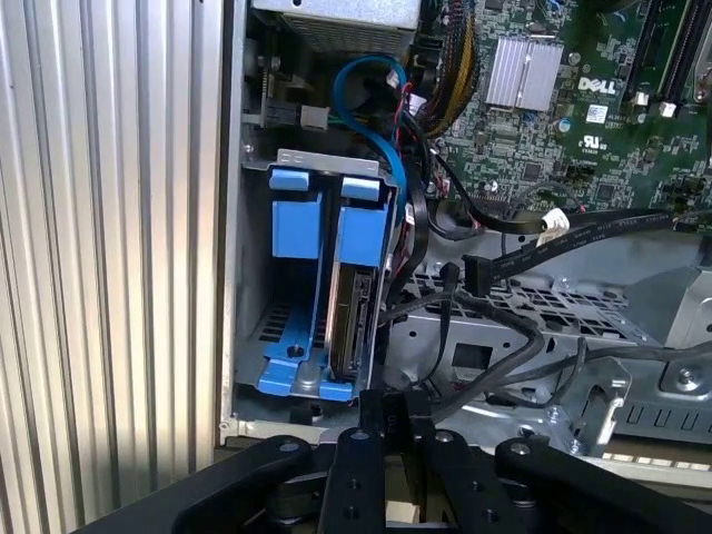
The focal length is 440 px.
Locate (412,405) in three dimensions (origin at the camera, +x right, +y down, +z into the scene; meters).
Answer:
(0.018, 0.042, 0.139)

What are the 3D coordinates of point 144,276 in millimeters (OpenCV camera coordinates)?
(-182, 4, 373)

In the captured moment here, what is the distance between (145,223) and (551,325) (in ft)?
1.04

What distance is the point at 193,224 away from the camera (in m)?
0.36

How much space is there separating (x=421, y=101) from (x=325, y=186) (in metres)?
0.11

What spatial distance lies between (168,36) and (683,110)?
1.210 feet

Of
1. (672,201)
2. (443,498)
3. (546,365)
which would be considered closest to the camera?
(443,498)

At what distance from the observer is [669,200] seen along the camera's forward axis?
0.32m

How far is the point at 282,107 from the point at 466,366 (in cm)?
19.3

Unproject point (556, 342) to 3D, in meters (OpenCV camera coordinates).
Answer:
(0.126, 0.044, 0.275)

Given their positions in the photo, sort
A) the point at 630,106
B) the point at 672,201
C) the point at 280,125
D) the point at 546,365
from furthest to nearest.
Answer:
the point at 672,201 → the point at 630,106 → the point at 546,365 → the point at 280,125

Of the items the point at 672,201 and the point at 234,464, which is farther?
the point at 672,201

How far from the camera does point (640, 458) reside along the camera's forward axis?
0.29 metres

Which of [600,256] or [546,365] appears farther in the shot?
[600,256]

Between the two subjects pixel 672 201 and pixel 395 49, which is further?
pixel 672 201

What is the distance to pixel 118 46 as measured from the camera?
12.47 inches

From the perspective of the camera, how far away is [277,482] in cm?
10.0

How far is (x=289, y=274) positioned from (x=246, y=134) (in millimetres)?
177

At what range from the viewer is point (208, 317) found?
1.264 feet

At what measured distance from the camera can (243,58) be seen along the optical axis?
0.17 metres

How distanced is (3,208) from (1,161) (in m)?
0.04

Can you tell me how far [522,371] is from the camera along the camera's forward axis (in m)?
0.28

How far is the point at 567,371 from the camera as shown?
269mm
